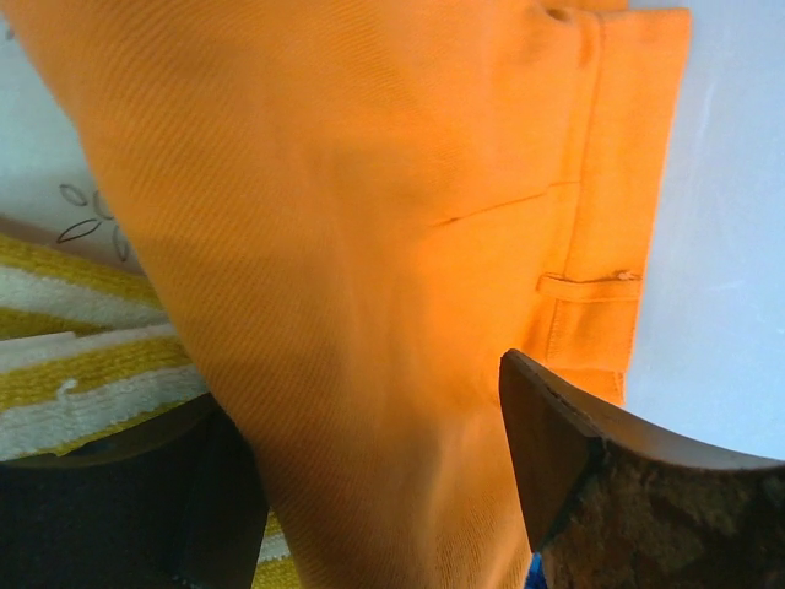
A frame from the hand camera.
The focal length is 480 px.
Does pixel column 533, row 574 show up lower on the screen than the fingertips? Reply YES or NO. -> YES
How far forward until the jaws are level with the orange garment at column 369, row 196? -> Approximately 1.4 inches
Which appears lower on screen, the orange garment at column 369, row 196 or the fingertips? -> The fingertips
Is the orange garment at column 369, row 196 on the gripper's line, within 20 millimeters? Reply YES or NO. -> NO
